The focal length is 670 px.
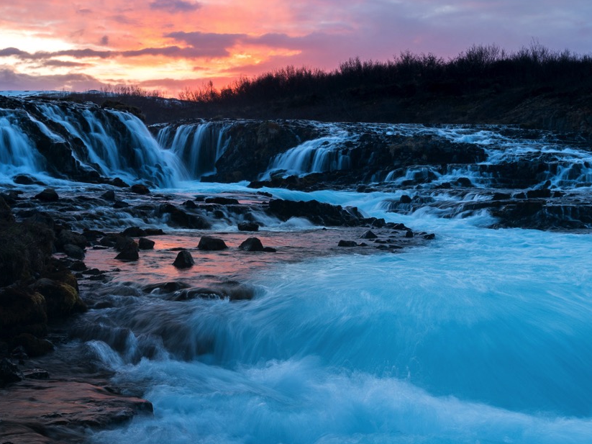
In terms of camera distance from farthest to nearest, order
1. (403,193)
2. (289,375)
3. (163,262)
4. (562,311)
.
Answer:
(403,193)
(163,262)
(562,311)
(289,375)

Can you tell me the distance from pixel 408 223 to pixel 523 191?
6.57 meters

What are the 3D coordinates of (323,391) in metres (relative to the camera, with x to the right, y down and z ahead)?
(0.26, 1.60, 6.34)

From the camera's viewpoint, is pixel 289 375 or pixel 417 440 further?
pixel 289 375

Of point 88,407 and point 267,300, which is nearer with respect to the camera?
point 88,407

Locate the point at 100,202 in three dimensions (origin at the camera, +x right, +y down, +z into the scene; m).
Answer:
(-4.93, -0.50, 16.97)

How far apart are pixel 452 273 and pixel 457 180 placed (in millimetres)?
14438

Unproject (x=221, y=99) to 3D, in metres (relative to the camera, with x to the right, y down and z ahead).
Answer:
(-7.72, -12.79, 69.65)

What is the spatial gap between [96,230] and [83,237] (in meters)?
1.26

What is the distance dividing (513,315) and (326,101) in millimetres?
49949

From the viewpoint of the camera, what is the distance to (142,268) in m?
10.5

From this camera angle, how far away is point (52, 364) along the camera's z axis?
640 centimetres

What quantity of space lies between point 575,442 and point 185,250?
681cm

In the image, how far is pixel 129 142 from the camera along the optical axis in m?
29.8

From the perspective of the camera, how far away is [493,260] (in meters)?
11.5

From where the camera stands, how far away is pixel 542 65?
173 feet

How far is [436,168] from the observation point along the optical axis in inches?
1025

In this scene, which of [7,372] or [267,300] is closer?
[7,372]

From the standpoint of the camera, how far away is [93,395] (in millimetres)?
5646

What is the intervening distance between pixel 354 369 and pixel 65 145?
21105 mm

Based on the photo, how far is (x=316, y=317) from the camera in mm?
7933

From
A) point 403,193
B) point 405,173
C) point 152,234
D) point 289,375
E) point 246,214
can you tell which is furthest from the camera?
point 405,173

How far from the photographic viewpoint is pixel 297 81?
212ft
